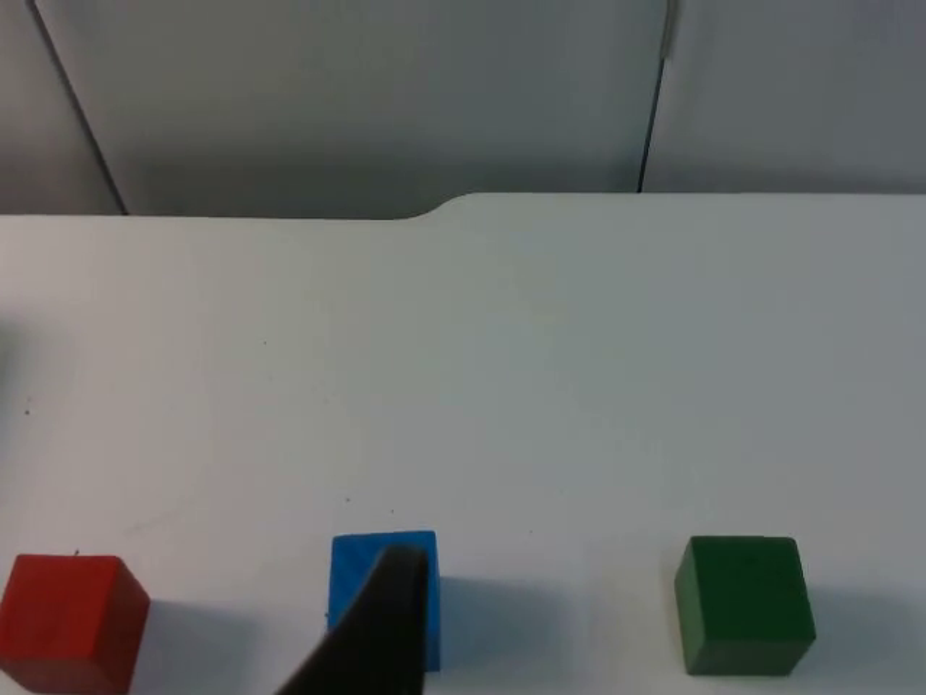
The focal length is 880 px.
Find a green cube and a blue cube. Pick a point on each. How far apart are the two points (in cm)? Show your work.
Green cube: at (745, 604), depth: about 40.0 cm
Blue cube: at (352, 563), depth: about 41.4 cm
Difference in the image plane: about 18.0 cm
Depth difference = 41.4 - 40.0 = 1.4 cm
Distance = sqrt(difference in the image plane^2 + depth difference^2) = sqrt(18.0^2 + 1.4^2) = 18.1 cm
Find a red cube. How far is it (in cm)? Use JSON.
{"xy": [68, 620], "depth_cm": 40.4}
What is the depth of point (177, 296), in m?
0.601
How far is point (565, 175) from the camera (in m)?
0.683
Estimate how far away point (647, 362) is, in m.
0.554
